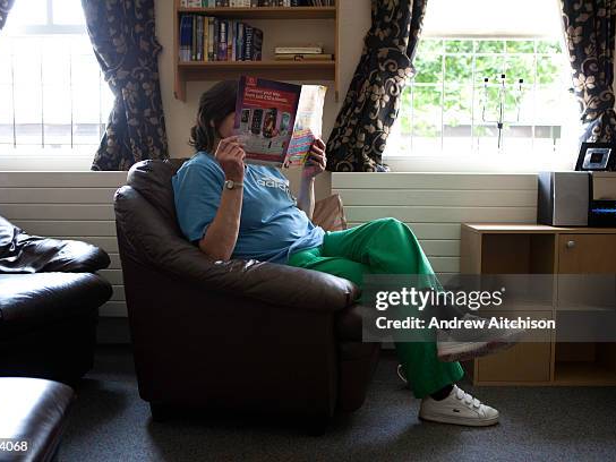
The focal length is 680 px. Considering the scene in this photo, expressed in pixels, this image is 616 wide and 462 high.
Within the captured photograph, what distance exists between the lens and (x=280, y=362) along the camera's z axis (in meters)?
1.96

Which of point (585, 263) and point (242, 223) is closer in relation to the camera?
point (242, 223)

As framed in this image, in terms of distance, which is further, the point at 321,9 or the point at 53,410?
the point at 321,9

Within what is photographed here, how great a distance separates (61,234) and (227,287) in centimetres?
152

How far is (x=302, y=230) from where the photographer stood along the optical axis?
2303mm

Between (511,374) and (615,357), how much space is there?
0.52m

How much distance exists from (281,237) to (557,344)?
1623mm

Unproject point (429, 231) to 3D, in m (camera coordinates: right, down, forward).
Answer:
(0.55, 0.00, 3.07)

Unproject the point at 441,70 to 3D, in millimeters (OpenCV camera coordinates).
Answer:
(679, -818, 3487)

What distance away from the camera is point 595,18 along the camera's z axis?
3.18 meters

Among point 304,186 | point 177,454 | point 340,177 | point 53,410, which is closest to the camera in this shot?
point 53,410

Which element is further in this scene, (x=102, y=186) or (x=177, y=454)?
(x=102, y=186)

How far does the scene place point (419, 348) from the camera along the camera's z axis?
6.72ft

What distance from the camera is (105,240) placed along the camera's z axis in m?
3.13

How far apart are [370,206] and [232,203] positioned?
1.19 metres

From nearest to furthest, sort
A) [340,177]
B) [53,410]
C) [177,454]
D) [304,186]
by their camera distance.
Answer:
[53,410] → [177,454] → [304,186] → [340,177]

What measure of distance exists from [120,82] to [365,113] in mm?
1175

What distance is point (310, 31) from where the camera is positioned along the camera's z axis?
3.30 m

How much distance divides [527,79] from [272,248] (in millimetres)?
1955

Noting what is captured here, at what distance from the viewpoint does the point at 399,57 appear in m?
3.19

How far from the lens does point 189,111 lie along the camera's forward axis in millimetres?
3374

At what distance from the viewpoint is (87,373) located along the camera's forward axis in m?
2.73

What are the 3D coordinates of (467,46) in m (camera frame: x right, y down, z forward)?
(0.81, -0.93, 3.46)
